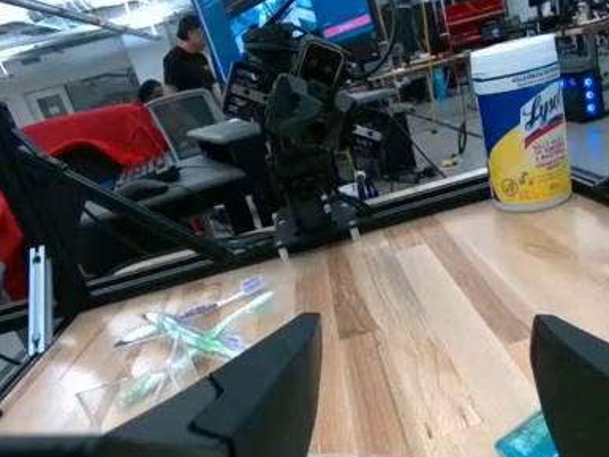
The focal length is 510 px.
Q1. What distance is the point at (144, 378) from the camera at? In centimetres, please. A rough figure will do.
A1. 53 cm.

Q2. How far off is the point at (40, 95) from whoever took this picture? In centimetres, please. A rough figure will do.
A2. 480 cm.

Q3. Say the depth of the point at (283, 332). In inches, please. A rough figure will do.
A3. 4 in.

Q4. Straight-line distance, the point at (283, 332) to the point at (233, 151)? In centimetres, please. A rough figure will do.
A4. 114 cm.

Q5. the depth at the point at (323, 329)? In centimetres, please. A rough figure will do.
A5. 52 cm.

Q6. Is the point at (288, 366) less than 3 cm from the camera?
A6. No.

